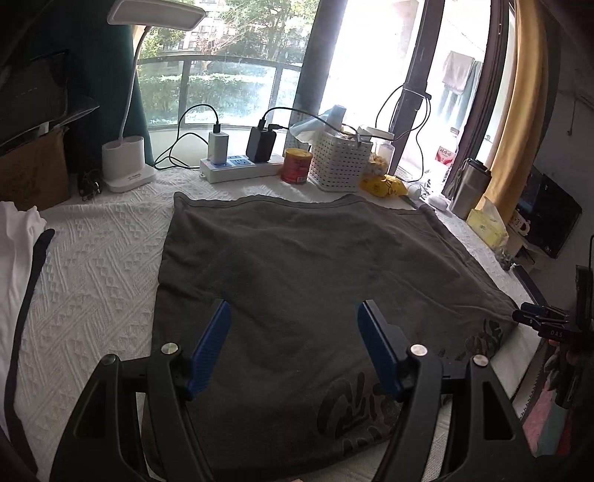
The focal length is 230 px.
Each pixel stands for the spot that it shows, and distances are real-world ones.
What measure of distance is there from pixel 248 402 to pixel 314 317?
0.09 m

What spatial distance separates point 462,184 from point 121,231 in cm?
74.1

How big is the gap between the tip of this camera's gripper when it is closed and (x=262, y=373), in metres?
0.06

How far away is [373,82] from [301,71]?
0.707 ft

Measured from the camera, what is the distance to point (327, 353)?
159 millimetres

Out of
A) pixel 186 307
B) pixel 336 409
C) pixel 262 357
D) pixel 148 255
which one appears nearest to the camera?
pixel 336 409

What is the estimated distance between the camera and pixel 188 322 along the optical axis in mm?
173

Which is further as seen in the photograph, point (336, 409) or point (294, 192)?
point (294, 192)

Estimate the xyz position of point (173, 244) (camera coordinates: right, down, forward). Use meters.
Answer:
(-0.140, -0.002, 0.237)

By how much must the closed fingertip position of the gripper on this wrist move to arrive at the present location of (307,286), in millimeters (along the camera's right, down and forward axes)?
(13, 5, 90)

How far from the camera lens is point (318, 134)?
1.386 feet

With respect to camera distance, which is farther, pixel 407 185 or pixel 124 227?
pixel 407 185

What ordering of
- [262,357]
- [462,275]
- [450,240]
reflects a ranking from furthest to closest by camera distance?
[450,240]
[462,275]
[262,357]

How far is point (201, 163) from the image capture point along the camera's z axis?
1.314 feet

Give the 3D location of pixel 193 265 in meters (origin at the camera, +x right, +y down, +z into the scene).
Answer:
(-0.105, 0.020, 0.222)

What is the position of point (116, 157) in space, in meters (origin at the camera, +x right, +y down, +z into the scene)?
(-0.316, -0.157, 0.289)

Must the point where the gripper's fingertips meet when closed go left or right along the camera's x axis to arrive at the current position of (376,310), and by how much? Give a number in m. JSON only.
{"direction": "right", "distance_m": 0.040}

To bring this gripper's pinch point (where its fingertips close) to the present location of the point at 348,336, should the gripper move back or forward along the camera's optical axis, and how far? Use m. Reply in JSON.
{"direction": "forward", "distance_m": 0.048}

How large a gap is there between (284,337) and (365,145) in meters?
0.39

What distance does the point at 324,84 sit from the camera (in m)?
0.46

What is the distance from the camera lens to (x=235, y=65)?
1.34 meters

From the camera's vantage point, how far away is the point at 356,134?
0.38 m

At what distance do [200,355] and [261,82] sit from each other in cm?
201.2

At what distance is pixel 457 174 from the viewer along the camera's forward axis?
491 mm

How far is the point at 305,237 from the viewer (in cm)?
29.8

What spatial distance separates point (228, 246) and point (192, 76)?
1857 millimetres

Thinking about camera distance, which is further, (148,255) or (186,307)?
(148,255)
